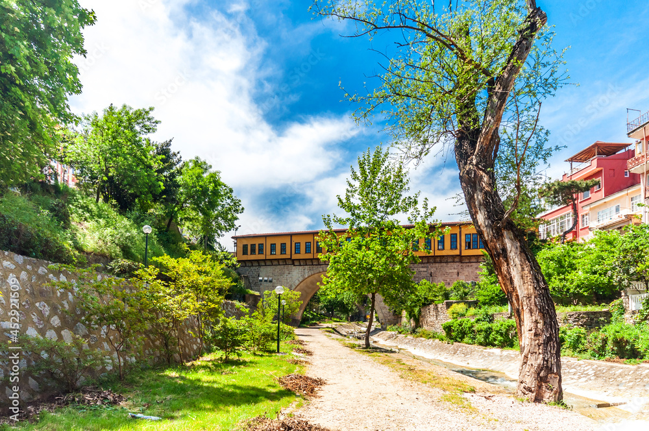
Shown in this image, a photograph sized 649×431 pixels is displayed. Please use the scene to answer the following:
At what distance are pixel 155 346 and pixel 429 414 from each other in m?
6.29

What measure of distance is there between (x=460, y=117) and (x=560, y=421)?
5683 millimetres

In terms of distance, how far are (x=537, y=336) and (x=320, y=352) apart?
34.2 ft

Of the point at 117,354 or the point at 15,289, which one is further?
the point at 117,354

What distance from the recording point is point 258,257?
4138cm

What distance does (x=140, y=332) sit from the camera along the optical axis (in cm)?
788

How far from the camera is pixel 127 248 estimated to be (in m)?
12.9

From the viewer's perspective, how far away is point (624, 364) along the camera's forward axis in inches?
375

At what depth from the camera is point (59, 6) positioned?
839cm

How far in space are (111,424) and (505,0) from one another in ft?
31.6

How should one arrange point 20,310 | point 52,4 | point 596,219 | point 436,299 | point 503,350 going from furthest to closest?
point 596,219 → point 436,299 → point 503,350 → point 52,4 → point 20,310

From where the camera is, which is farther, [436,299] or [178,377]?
[436,299]

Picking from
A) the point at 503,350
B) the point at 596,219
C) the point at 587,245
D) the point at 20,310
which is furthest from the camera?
the point at 596,219

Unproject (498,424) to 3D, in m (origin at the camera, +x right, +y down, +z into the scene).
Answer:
(2.46, 2.96, 5.27)

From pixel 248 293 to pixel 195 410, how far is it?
1133 inches

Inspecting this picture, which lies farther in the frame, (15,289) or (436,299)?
(436,299)

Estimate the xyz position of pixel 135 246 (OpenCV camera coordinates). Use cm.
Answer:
(-679, 111, 1339)

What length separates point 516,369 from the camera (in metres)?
12.8

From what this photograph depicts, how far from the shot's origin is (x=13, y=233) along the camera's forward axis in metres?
6.89

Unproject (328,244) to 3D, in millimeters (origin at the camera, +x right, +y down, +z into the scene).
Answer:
(223, 1527, 19656)

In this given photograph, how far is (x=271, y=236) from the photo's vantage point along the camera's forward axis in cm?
4122

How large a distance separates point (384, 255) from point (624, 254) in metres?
8.99

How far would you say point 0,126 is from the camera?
285 inches
